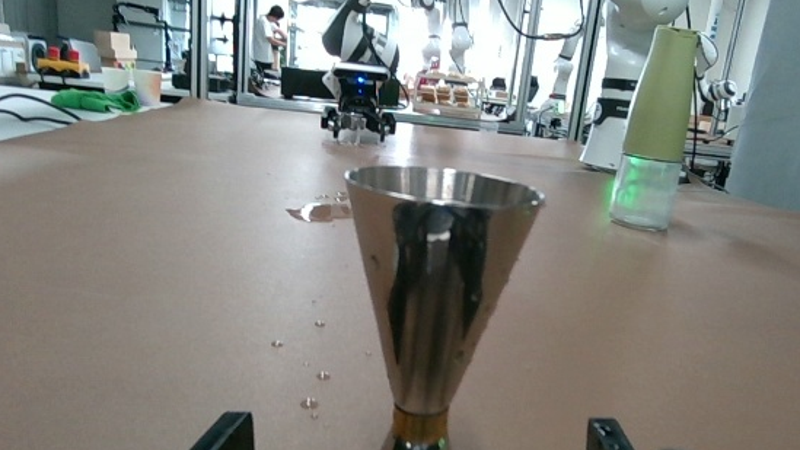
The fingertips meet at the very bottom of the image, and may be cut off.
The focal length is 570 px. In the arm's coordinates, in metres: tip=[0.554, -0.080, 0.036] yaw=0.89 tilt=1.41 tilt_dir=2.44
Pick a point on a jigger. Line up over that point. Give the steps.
Jigger: pixel (439, 297)
Spot straight below the gripper: (420, 443)
Error right in the picture ≈ 0.001 m
Error up in the picture ≈ -0.021 m, ignoring height (the point only appears above the landing spot because of the viewpoint)
Picture right, in the arm's axes = (cos(yaw), sin(yaw)) = (cos(0.89), sin(0.89)) = (0.629, 0.777)
Picture up, in the arm's axes = (-sin(yaw), cos(yaw)) = (-0.777, 0.629)
Move = error right × picture right + error up × picture up = 0.001 × (0.629, 0.777) + (-0.021) × (-0.777, 0.629) = (0.017, -0.012) m
New position = tip + move = (0.554, -0.080) + (0.017, -0.012) = (0.571, -0.092) m
Distance to move = √(0.017² + (-0.012)²) = 0.021 m
Lined up before moving (within 0.02 m)? 0.021 ≥ 0.02, so no
